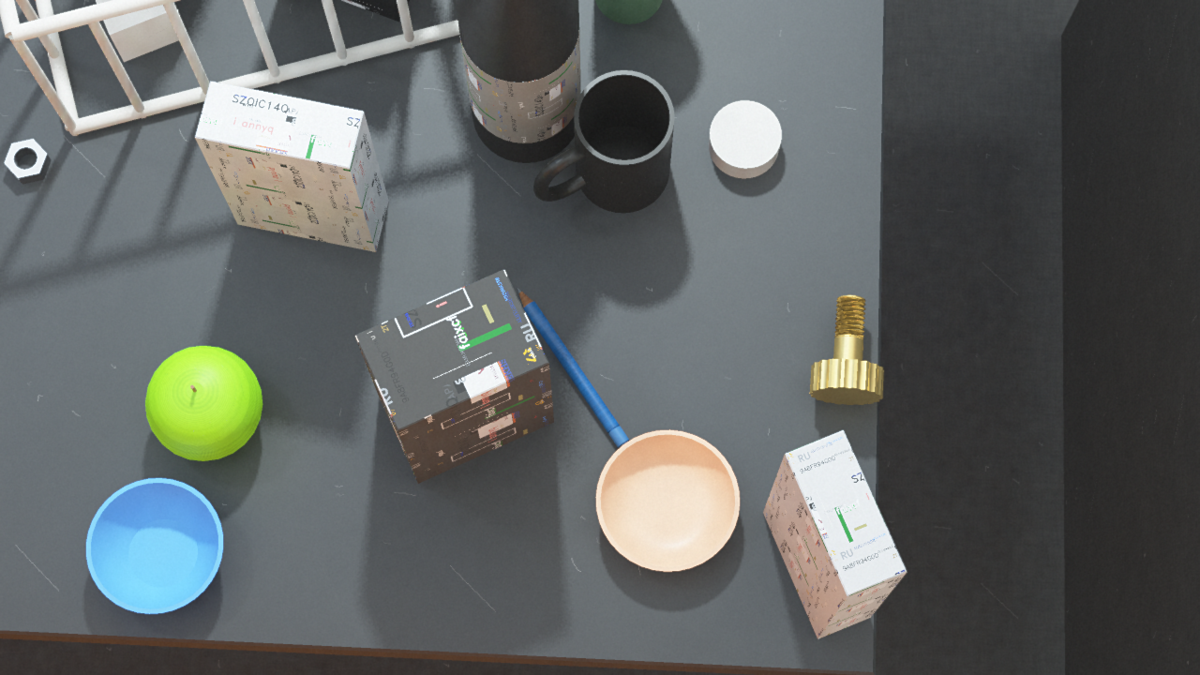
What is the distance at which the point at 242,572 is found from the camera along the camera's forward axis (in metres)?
1.490

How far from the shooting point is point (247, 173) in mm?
1436

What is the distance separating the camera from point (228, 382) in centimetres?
145.7

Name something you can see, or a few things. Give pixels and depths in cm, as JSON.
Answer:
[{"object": "nut", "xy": [22, 151], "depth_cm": 155.9}, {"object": "bolt", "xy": [847, 362], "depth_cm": 147.9}]

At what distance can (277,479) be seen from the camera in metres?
1.506

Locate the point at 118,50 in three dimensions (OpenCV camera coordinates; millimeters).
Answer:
(-333, -199, 1564)

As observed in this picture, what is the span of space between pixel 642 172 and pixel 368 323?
21.7 cm

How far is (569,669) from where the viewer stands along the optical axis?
7.882 feet

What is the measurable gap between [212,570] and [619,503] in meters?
0.268

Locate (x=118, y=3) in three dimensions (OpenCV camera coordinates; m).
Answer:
(-0.299, -0.208, 1.406)

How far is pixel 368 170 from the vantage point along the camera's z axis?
4.766 feet

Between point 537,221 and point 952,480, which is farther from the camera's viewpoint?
point 952,480

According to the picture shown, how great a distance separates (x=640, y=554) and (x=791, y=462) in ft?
0.633

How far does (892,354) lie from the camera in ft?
8.181

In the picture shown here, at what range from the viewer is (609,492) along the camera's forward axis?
1.490 m

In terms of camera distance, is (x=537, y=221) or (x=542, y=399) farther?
(x=537, y=221)

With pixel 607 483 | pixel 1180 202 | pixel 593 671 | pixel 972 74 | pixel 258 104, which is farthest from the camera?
pixel 972 74

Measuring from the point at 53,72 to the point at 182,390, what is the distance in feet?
0.895
